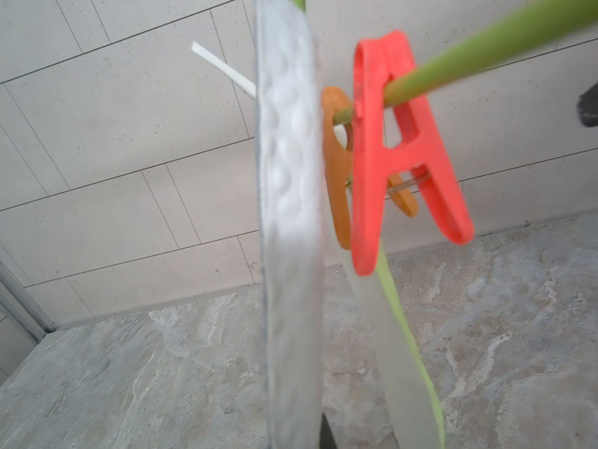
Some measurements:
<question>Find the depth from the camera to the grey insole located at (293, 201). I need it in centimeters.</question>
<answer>6.2 cm</answer>
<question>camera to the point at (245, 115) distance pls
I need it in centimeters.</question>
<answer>39.4 cm</answer>
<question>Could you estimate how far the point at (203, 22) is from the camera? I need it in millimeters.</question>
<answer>356 mm</answer>
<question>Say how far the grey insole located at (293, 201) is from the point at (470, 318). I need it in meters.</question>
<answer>0.318 m</answer>
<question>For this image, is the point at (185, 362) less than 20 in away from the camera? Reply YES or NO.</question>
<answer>YES</answer>
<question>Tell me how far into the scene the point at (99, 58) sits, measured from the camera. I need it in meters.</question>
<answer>0.375 m</answer>
